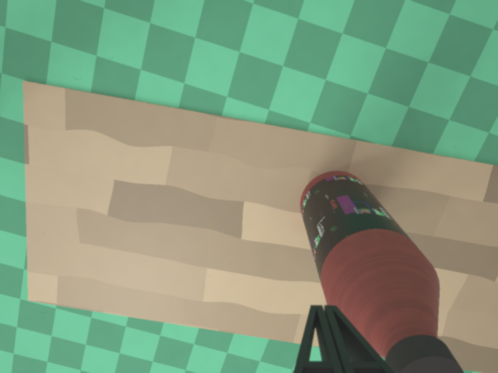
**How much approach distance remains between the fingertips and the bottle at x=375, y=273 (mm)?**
To be level with the bottle at x=375, y=273, the gripper must still advance 80 millimetres.

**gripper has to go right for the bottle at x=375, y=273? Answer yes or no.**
yes

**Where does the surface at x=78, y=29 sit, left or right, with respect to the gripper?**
From the hand's current position, the surface at x=78, y=29 is to the left.

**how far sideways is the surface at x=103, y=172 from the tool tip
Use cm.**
The TCP must translate sideways to align with the surface at x=103, y=172, by 16.8 centimetres left.

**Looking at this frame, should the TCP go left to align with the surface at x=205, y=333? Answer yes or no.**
yes

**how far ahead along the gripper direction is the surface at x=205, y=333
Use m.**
Depth-wise, along the approach, the surface at x=205, y=333 lies in front of the fingers by 0.246 metres.

